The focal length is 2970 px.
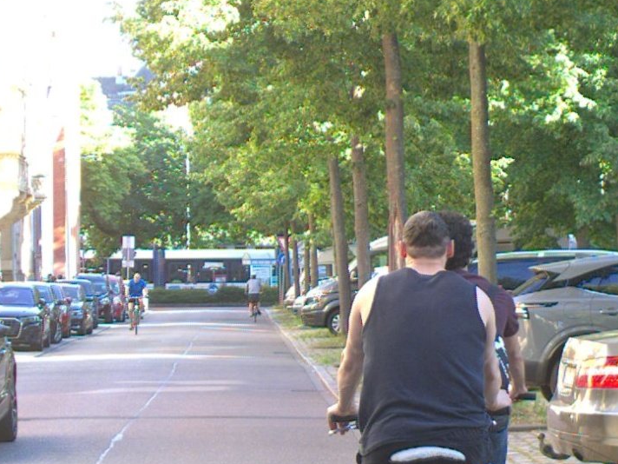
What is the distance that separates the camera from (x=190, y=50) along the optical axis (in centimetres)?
3938

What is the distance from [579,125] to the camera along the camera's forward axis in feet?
194

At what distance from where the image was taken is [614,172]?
200 feet

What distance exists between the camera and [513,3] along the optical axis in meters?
25.7
